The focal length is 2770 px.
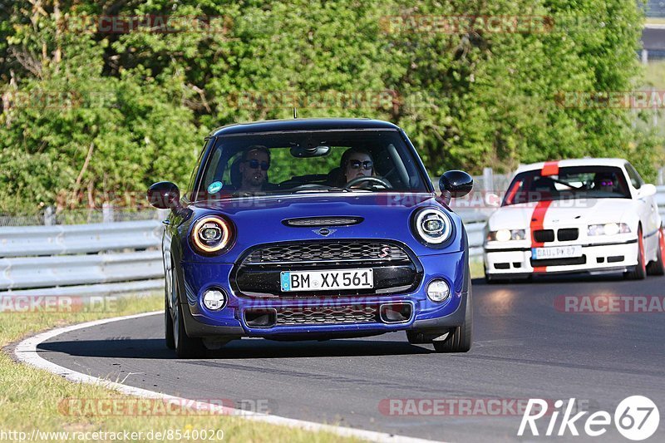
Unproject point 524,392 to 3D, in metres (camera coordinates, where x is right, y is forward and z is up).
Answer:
(0.95, 13.69, -0.85)

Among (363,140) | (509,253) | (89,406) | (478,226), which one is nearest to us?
(89,406)

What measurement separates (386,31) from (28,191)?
13783 millimetres

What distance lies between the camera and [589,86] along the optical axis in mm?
69062

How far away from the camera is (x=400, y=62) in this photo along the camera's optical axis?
59.0m

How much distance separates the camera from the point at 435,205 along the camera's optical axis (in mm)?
17250

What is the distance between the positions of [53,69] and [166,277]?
27.6 metres

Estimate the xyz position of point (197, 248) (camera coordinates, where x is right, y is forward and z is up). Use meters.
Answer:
(-0.82, 16.86, -0.16)

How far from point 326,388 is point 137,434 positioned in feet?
10.6

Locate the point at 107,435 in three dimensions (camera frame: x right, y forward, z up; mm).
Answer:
(-918, 11328, -876)

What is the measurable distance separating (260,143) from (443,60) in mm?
41709

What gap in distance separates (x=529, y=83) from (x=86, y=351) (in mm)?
44318

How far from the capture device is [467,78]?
203ft

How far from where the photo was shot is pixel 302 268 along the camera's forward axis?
1642 centimetres

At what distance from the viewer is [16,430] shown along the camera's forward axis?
38.5ft

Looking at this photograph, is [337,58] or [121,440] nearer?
[121,440]

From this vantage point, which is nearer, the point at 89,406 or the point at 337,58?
the point at 89,406

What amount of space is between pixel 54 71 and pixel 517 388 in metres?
32.8

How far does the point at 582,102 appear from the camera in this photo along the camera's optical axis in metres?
67.9

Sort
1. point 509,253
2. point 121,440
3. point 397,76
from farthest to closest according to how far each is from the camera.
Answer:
point 397,76
point 509,253
point 121,440

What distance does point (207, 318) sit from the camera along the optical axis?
659 inches

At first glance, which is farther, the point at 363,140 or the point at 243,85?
the point at 243,85

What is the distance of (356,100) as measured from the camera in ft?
173
